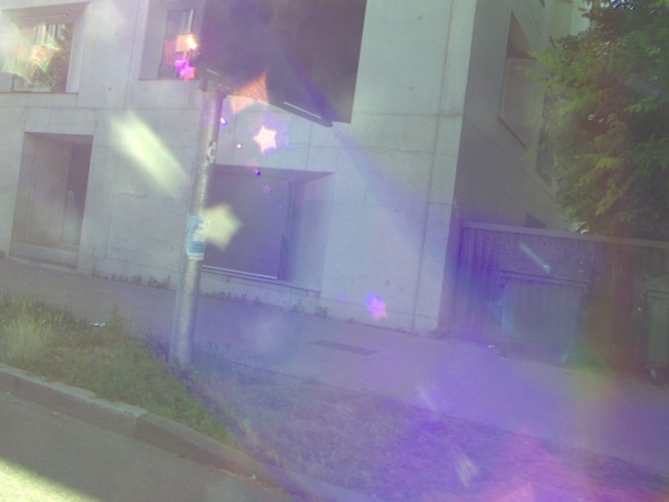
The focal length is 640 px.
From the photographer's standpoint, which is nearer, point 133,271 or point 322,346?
point 322,346

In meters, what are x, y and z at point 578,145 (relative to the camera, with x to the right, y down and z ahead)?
(3.06, -1.28, 8.30)

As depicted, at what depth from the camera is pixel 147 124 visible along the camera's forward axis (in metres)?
13.7

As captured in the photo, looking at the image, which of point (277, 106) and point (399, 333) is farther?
point (399, 333)

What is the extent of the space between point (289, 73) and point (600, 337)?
22.3ft

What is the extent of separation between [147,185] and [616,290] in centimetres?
919

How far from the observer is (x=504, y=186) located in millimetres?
14097

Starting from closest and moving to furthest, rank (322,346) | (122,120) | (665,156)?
(665,156) → (322,346) → (122,120)

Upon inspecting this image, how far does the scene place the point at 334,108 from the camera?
6.89m

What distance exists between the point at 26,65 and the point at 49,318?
1351cm

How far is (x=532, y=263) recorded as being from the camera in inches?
391

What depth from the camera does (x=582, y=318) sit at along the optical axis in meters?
9.49

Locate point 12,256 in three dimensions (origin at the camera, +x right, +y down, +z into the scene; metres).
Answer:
(-7.95, 0.12, 15.38)

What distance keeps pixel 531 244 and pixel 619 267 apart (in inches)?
52.1

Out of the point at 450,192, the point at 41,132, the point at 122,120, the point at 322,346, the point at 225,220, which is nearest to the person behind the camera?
the point at 322,346

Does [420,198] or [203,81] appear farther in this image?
[420,198]

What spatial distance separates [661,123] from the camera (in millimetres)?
7935

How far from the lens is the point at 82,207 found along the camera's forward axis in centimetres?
1744

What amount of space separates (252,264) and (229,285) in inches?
24.2

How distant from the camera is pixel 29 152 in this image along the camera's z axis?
614 inches

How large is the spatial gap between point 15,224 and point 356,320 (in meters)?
9.45

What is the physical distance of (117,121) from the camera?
14075mm

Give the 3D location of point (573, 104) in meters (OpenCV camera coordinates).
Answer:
(2.61, -1.55, 7.23)
